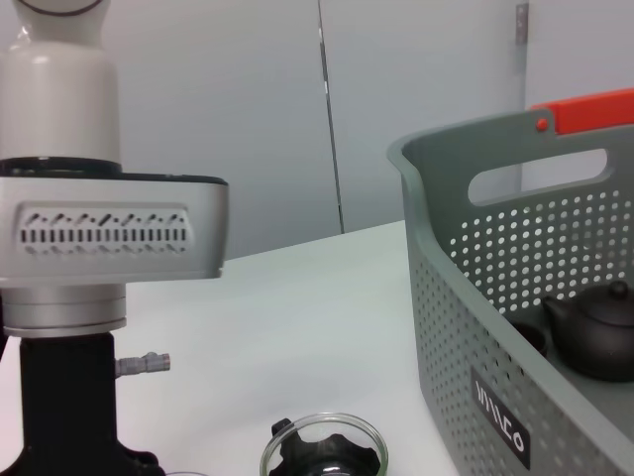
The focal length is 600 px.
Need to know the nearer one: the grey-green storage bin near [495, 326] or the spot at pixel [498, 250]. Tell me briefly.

That's the grey-green storage bin near [495, 326].

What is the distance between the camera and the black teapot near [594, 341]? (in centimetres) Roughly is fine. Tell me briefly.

43 centimeters.

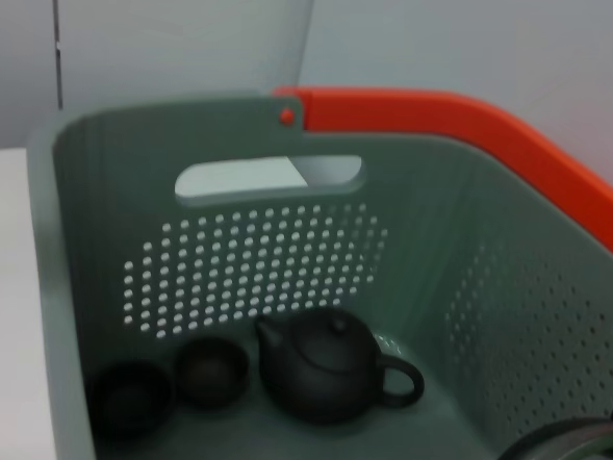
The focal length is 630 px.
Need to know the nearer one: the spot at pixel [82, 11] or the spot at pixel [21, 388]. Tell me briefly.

That's the spot at pixel [21, 388].

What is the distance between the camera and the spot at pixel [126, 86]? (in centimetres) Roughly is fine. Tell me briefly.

65 centimeters.

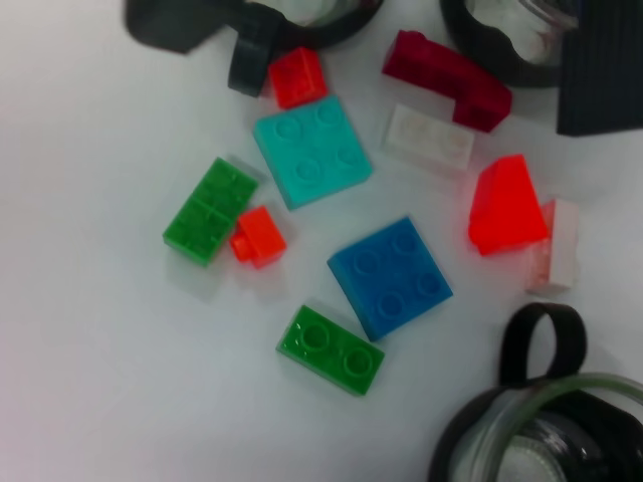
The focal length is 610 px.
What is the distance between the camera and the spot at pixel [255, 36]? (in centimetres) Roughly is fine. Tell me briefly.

19 centimeters.

